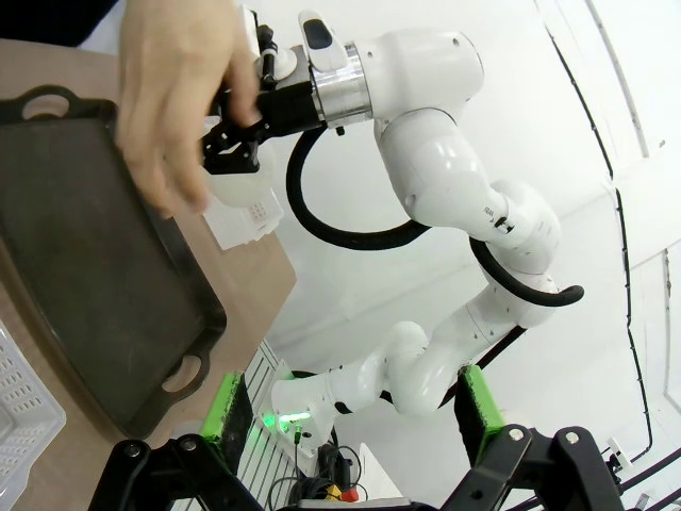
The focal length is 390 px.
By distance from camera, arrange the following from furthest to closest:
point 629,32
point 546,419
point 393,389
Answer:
point 546,419 → point 629,32 → point 393,389

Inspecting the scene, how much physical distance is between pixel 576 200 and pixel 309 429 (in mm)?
1436

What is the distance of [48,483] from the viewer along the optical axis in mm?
220

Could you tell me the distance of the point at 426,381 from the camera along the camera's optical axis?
0.78 meters

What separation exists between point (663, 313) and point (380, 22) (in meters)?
2.06

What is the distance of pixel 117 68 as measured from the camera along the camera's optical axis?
0.55 metres

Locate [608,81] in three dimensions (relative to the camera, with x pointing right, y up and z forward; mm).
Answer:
(1189, 793, 1288)

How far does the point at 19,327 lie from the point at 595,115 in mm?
1906

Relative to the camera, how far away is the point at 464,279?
1.65 meters

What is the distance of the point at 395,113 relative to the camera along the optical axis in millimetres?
397

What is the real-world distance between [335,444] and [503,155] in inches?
48.83

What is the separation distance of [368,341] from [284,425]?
0.96 metres

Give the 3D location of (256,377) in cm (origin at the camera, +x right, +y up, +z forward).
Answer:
(-19.8, -28.1, 89.0)

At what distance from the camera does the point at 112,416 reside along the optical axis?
0.31 meters

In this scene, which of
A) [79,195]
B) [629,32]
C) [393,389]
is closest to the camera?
[79,195]

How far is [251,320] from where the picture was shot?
68.1cm

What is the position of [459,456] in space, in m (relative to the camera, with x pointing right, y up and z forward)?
(0.663, -1.082, 1.890)

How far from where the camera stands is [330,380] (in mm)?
910

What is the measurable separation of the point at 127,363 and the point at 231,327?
0.807ft

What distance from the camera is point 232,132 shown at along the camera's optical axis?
368 mm

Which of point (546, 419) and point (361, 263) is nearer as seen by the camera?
point (361, 263)

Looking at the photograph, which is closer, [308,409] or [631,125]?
[308,409]

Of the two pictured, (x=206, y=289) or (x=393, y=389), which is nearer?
(x=206, y=289)
